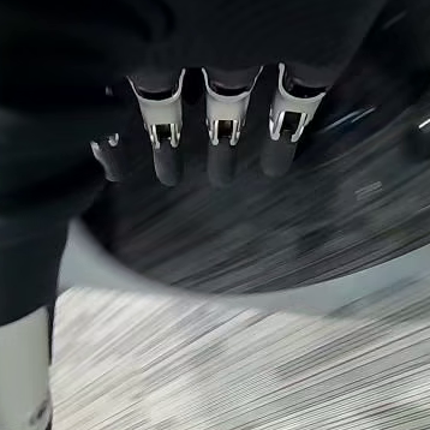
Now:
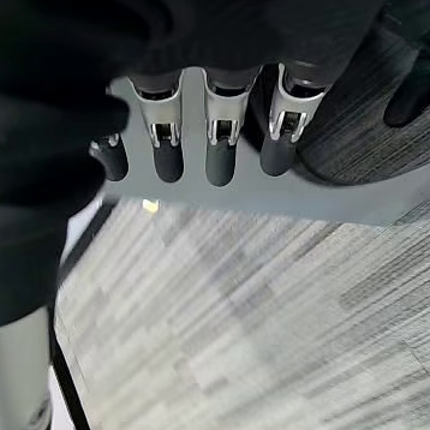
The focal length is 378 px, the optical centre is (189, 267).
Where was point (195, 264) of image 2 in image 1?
[166, 310]
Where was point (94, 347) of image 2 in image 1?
[69, 366]
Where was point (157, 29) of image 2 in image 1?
on the gripper
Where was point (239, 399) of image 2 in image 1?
out of view
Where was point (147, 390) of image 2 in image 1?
[105, 416]
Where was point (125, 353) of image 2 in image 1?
[94, 377]
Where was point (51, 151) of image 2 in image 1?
on the gripper
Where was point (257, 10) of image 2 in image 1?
on the gripper
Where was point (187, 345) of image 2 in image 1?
[147, 382]
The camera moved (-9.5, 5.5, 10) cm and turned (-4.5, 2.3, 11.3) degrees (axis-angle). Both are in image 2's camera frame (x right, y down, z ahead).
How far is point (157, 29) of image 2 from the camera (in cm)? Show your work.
Match in image 1: it moves with the camera, so can't triangulate
Depth ≈ 6.7 cm
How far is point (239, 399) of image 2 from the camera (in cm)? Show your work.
Match in image 1: out of view, so can't triangulate
Depth ≈ 85.1 cm
